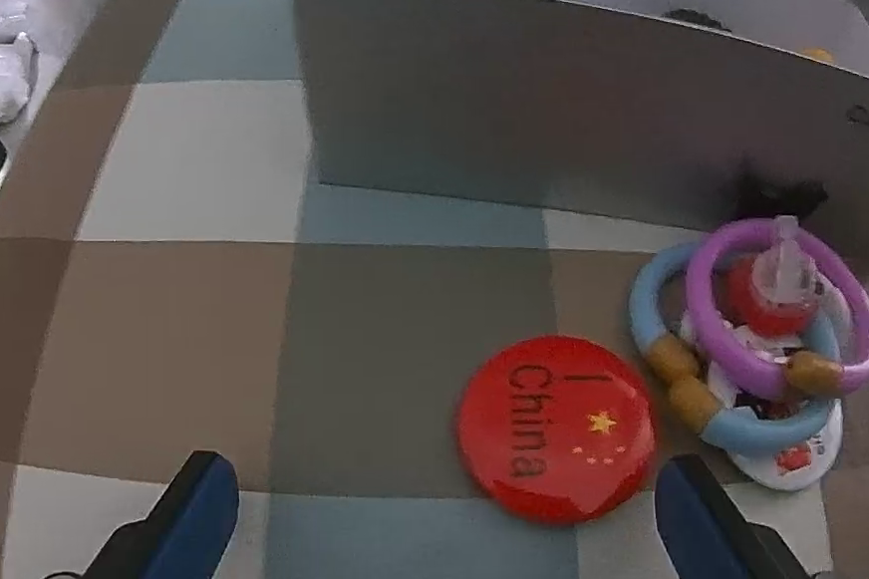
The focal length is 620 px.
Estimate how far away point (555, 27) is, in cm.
11.1
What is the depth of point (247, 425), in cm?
12.8
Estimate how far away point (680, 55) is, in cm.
11.2
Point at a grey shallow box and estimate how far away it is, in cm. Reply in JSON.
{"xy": [491, 46], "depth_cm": 11.7}
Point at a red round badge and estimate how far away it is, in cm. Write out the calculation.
Position in the image: (552, 424)
Opposite edges: (459, 446), (650, 414)
Size in the image = sqrt((650 - 459)**2 + (446 - 414)**2) = 194 px
Real size ~ 4.2 cm
Distance from the camera = focal length * real size / size in the image = 620 * 4.2 / 194 = 13.4 cm
